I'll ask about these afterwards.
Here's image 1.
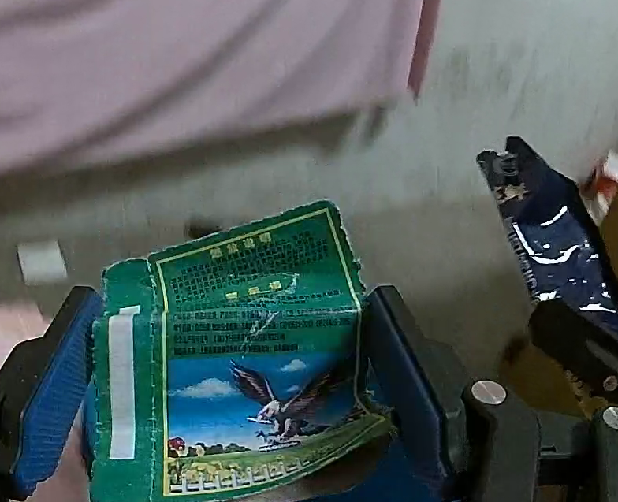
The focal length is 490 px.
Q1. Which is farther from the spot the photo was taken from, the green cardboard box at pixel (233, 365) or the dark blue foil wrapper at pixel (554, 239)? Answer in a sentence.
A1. I'd go with the dark blue foil wrapper.

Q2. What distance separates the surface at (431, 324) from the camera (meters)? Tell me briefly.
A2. Somewhere near 1.138 m.

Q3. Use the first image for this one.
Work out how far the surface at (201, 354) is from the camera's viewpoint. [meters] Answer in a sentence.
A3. It's roughly 0.106 m from the lens.

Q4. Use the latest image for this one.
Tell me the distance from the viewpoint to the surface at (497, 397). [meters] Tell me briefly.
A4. Depth: 0.082 m.

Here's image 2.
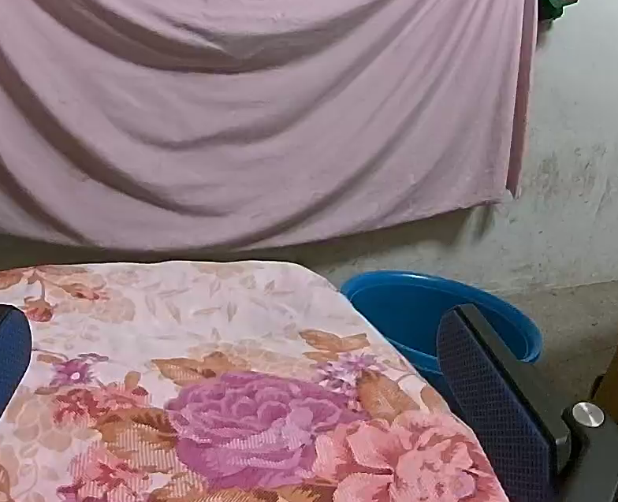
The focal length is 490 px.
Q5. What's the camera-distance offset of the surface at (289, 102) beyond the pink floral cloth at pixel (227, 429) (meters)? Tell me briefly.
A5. Roughly 0.928 m farther from the camera.

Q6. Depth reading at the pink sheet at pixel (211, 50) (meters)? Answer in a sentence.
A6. It's 1.088 m away.

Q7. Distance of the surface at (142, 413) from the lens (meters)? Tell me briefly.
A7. Somewhere near 0.266 m.

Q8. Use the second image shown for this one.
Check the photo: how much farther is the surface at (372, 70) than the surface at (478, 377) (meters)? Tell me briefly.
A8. 1.155 m.

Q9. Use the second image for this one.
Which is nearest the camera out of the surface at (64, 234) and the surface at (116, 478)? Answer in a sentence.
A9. The surface at (116, 478) is closer to the camera.

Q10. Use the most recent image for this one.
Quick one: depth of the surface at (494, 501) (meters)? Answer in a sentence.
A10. The depth is 0.239 m.

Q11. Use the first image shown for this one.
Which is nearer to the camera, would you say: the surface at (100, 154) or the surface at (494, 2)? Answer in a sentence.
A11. It's the surface at (100, 154).

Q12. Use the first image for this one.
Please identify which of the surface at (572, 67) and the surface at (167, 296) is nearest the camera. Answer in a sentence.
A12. The surface at (167, 296) is nearer.

